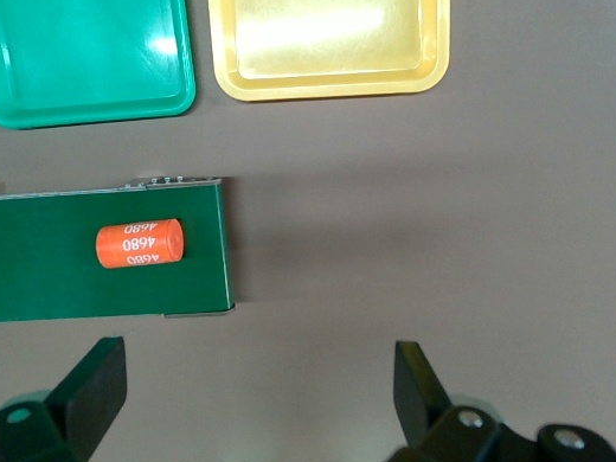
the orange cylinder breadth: 5 cm
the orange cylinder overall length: 9 cm
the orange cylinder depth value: 49 cm
